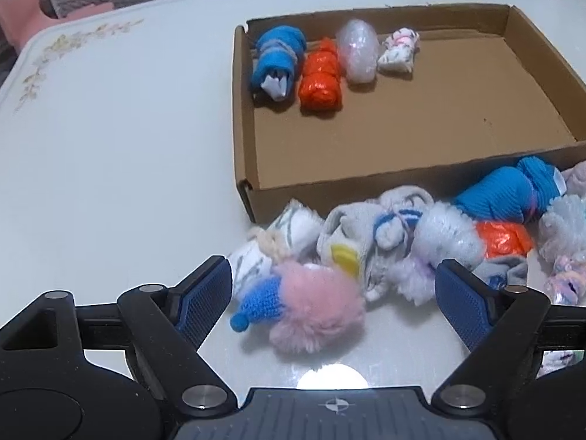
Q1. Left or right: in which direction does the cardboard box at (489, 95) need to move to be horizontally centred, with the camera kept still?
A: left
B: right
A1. A

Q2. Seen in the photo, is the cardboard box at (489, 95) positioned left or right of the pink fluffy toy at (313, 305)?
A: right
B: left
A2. A

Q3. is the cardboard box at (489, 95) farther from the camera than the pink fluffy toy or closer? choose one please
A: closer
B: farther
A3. B

